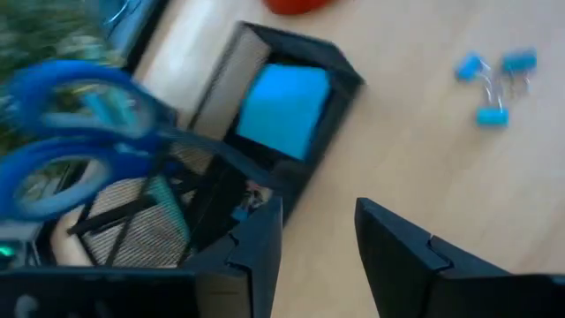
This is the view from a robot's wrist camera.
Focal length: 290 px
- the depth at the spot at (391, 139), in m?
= 0.198
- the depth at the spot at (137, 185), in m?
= 0.330
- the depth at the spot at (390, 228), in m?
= 0.077
